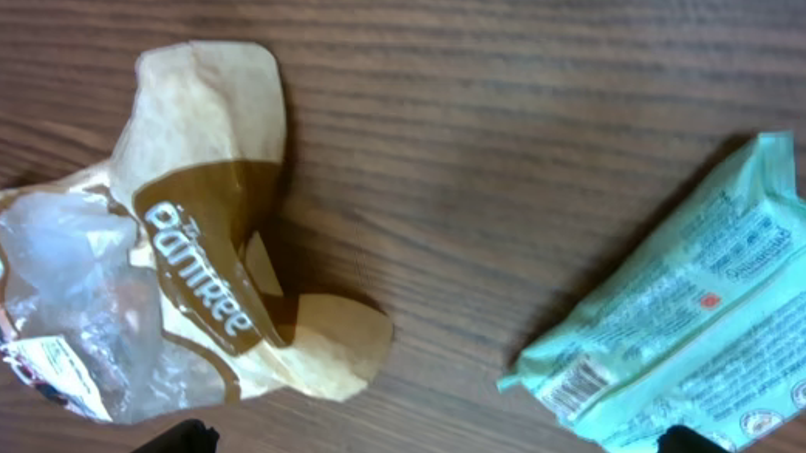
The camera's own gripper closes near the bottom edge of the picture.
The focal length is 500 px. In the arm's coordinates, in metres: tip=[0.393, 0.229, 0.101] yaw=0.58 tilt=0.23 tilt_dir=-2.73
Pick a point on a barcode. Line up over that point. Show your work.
Barcode: pixel (582, 382)
Where the gripper would land: (513, 253)
Gap right in the image ~ 0.029 m
Gap up in the image ~ -0.041 m
Image right, in the arm's axes = (cos(yaw), sin(yaw)) = (cos(0.58), sin(0.58)) = (0.836, 0.548)
Image up, in the arm's axes = (-sin(yaw), cos(yaw)) = (-0.548, 0.836)
Move = gap right * image right + gap up * image up = 0.029 * (0.836, 0.548) + (-0.041) * (-0.548, 0.836) = (0.047, -0.018) m
Goal = tip + move = (0.393, 0.229) + (0.047, -0.018) = (0.440, 0.211) m
Length of the move = sqrt(0.047**2 + (-0.018)**2) = 0.050 m
Already lined up (within 0.02 m)? 0.050 >= 0.02, so no
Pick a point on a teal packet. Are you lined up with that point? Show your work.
Teal packet: pixel (765, 297)
Where the gripper would land: (513, 253)
Gap right in the image ~ 0.076 m
Gap up in the image ~ 0.005 m (measured in the arm's xy plane; from this camera angle, the point appears below the landing spot)
Image right, in the arm's axes = (cos(yaw), sin(yaw)) = (cos(0.58), sin(0.58)) = (0.836, 0.548)
Image up, in the arm's axes = (-sin(yaw), cos(yaw)) = (-0.548, 0.836)
Move = gap right * image right + gap up * image up = 0.076 * (0.836, 0.548) + 0.005 * (-0.548, 0.836) = (0.061, 0.046) m
Goal = tip + move = (0.393, 0.229) + (0.061, 0.046) = (0.454, 0.275) m
Length of the move = sqrt(0.061**2 + 0.046**2) = 0.076 m
Lined up (within 0.02 m)? 0.076 >= 0.02, so no
